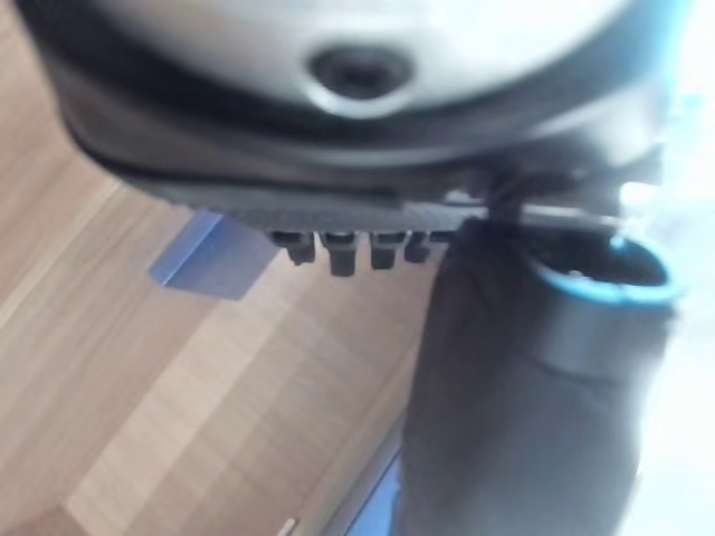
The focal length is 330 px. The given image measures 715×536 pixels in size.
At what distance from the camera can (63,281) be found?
0.38 m

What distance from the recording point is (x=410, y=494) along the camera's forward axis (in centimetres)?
6.6

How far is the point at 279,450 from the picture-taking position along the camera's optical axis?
609 mm

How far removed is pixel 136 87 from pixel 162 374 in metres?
0.77

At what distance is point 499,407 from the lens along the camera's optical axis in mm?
51

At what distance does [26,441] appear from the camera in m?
0.46

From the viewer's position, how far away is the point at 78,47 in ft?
0.12

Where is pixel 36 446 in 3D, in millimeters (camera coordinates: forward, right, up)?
(483, -502, -234)

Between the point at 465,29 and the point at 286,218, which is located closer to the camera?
the point at 465,29

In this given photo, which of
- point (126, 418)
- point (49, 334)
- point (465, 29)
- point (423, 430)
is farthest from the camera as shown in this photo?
point (126, 418)

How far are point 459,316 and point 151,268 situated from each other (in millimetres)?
524

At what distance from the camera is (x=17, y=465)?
1.533 feet

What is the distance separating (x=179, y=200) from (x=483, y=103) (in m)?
0.06

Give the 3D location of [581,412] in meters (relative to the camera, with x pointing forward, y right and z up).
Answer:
(0.048, 0.030, -0.018)

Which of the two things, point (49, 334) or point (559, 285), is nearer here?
point (559, 285)

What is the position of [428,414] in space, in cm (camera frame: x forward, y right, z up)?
(6.1, 1.0, -2.3)

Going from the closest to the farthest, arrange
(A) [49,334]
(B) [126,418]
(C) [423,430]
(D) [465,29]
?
(D) [465,29], (C) [423,430], (A) [49,334], (B) [126,418]

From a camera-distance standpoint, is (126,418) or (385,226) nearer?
(385,226)

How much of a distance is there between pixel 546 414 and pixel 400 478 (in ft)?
0.11

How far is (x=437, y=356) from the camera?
5.8cm

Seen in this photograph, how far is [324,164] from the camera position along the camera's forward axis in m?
0.05

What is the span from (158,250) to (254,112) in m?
0.51
